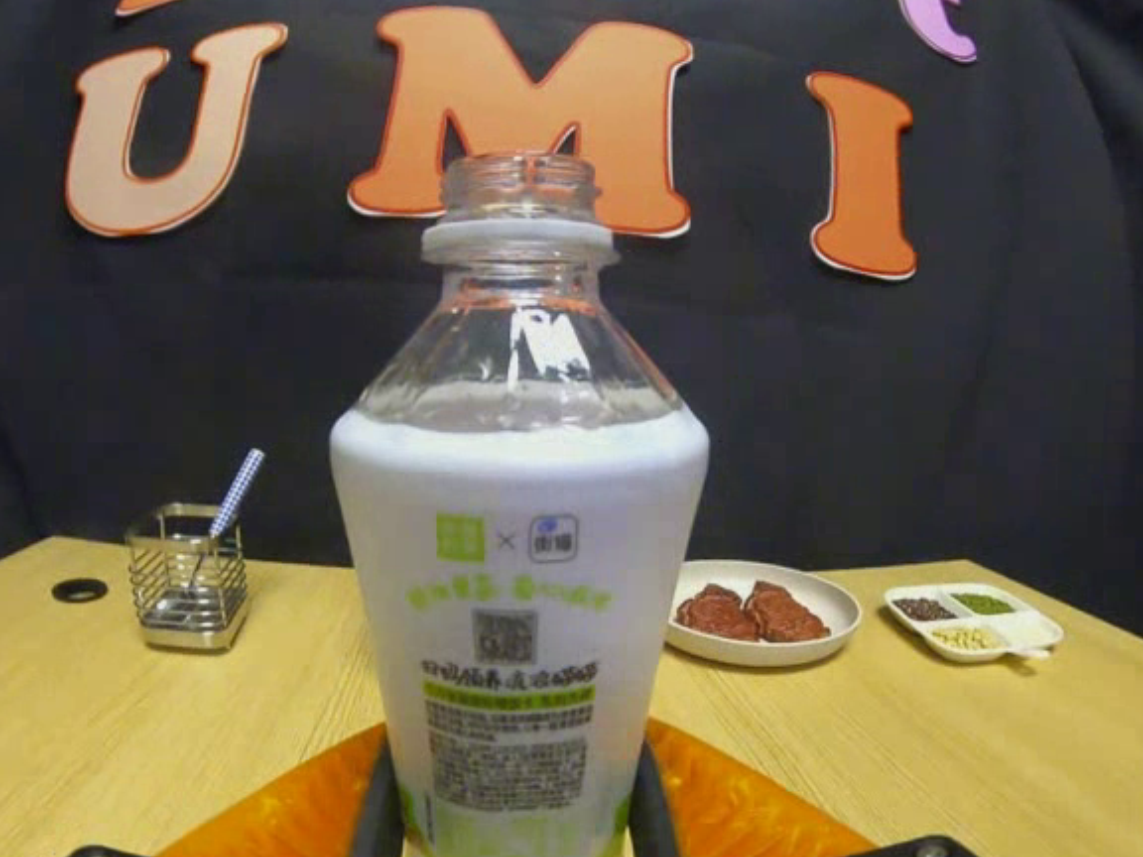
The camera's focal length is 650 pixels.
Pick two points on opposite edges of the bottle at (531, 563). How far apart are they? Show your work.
True size ≈ 4.9 cm
Edge pixels: (345, 526), (672, 591)
Apparent size = √((672 − 345)² + (591 − 526)²) = 333 px
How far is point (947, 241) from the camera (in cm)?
64.5
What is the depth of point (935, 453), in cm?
69.2
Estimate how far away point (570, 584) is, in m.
0.085
